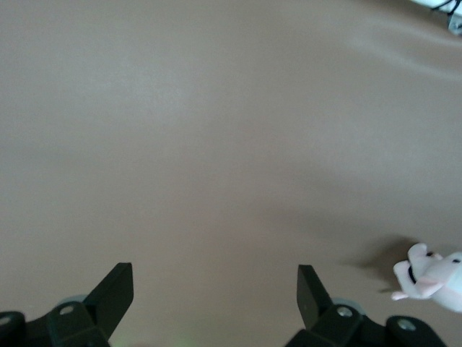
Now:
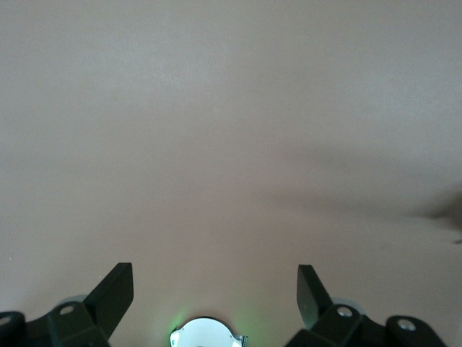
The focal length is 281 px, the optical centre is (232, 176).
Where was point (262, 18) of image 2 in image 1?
[217, 71]
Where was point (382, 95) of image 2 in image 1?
[321, 152]
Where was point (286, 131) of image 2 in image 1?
[232, 176]
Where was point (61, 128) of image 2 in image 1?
[9, 151]
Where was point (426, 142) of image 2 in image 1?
[357, 197]
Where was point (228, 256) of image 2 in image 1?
[168, 292]
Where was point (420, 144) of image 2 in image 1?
[352, 199]
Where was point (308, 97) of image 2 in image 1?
[254, 147]
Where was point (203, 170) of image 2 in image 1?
[150, 205]
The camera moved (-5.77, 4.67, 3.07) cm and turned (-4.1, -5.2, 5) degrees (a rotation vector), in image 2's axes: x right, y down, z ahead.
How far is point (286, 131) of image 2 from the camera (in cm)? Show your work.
Match in image 1: (232, 176)
Lens distortion: small
Without the rotation = (232, 176) rotated by (4.1, 5.2, -5) degrees = (257, 155)
Parallax in x = 257 − 286 = -29 px
Pixels from centre = 257 − 232 = 25 px
Depth = (focal length × move right − pixels from centre × move ahead) / parallax = (281 × (-5.77) − 25 × 3.07) / (-29) = (-1621.37 − 76.75) / (-29) = -1698.12 / (-29) = 58.6 cm
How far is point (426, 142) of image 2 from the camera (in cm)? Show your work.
Match in image 1: (357, 197)
Lens distortion: small
Without the rotation = (357, 197) rotated by (4.1, 5.2, -5) degrees = (389, 165)
Parallax in x = 389 − 426 = -37 px
Pixels from centre = 389 − 232 = 157 px
Depth = (focal length × move right − pixels from centre × move ahead) / parallax = (281 × (-5.77) − 157 × 3.07) / (-37) = (-1621.37 − 481.99) / (-37) = -2103.36 / (-37) = 56.8 cm
